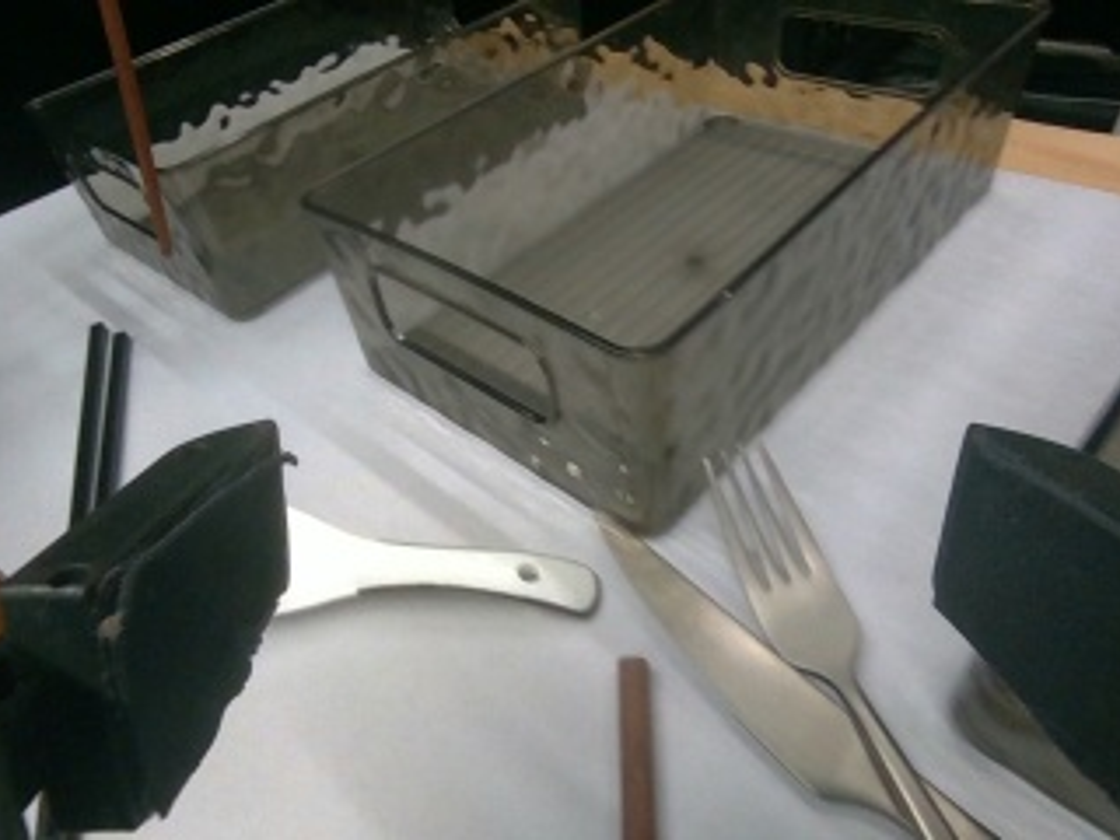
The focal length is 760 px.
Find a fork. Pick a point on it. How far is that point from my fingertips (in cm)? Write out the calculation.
Where the fingertips would meet: pixel (594, 477), depth ~ 11.2 cm
Fork: pixel (799, 603), depth ~ 20.4 cm
Forward = object depth - fingertip depth = 20.4 - 11.2 = 9.2 cm
Right of the fingertips ~ 6.3 cm
Down from the fingertips ~ 4.1 cm
Straight-line distance = sqrt(forward**2 + right**2 + down**2) = sqrt(9.2**2 + 6.3**2 + 4.1**2) = 11.9 cm
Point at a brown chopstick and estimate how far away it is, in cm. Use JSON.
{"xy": [162, 232], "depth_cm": 33.8}
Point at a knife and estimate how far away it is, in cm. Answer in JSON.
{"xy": [796, 722], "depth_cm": 18.5}
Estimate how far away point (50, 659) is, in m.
0.059
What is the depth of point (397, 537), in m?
0.248
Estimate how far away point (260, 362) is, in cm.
32.5
